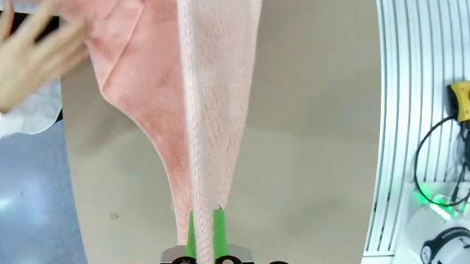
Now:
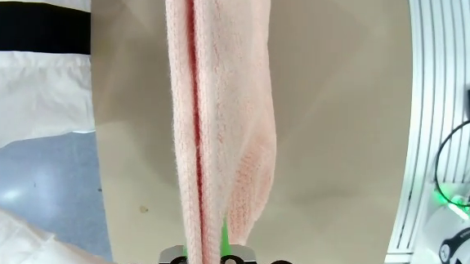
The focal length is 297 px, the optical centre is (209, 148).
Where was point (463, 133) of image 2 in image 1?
[444, 130]
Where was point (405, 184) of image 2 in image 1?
[383, 185]
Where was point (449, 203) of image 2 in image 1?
[430, 203]
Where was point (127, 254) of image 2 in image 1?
[102, 261]
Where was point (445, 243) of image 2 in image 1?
[426, 244]
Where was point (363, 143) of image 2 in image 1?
[331, 144]
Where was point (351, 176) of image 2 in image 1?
[320, 178]
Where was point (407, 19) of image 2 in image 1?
[375, 14]
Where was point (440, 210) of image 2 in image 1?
[422, 210]
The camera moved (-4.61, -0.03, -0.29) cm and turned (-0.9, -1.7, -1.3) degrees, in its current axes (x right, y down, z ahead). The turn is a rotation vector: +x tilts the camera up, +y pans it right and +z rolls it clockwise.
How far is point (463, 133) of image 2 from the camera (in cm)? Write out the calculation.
Same point in image 1: (444, 130)
Lens distortion: too large to triangulate
Depth by eye ~ 49.8 cm
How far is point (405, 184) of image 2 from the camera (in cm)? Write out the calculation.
Same point in image 1: (383, 185)
Lens distortion: too large to triangulate
Depth by eye ~ 56.4 cm
